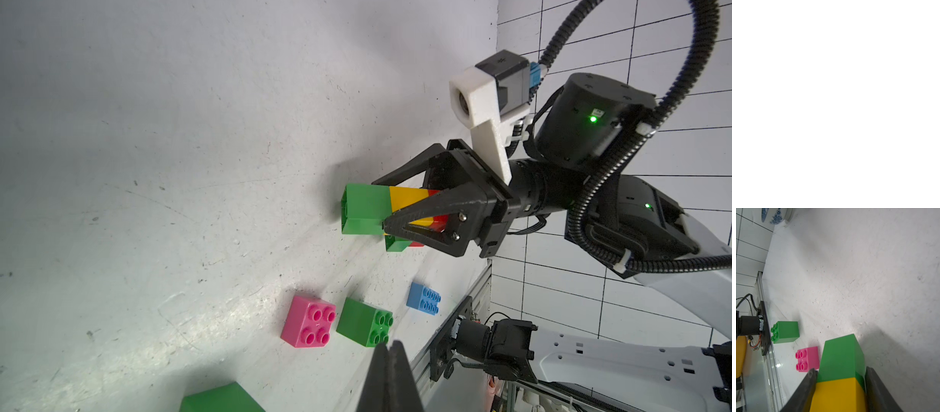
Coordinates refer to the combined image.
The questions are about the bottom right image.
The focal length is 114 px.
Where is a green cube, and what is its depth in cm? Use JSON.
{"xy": [841, 356], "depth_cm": 9.3}
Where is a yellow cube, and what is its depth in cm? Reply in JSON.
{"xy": [838, 395], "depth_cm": 7.2}
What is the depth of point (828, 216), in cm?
19.3
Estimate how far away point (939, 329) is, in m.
0.082
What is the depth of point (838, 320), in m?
0.154
